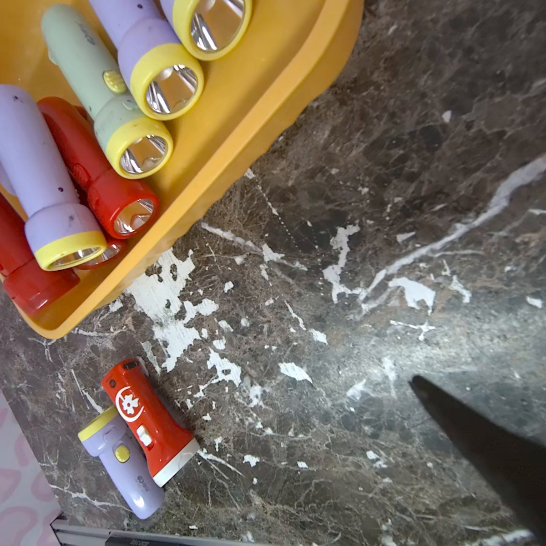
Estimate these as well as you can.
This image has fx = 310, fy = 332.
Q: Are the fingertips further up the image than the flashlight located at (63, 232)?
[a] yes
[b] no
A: b
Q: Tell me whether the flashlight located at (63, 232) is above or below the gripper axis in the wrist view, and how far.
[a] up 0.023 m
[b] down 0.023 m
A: a
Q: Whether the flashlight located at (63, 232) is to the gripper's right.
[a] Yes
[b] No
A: b
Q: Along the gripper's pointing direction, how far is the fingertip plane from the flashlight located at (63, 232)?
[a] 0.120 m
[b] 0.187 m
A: a
